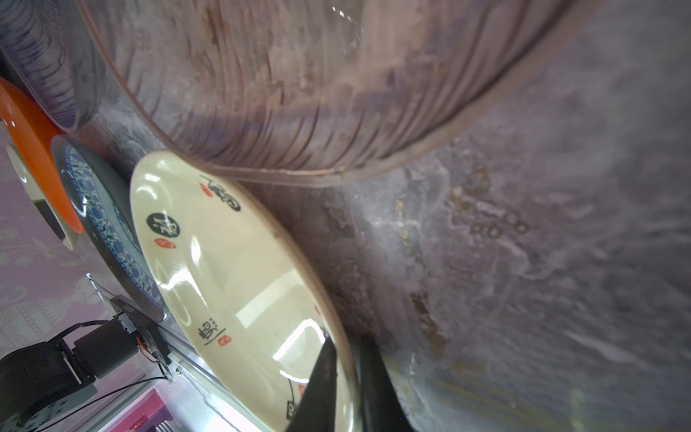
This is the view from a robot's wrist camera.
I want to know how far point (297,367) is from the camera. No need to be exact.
Looks like 0.13 meters.
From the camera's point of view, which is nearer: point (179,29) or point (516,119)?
Pretty sure it's point (516,119).
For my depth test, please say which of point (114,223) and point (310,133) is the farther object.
Looks like point (114,223).
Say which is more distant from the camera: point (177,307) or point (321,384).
Probably point (177,307).
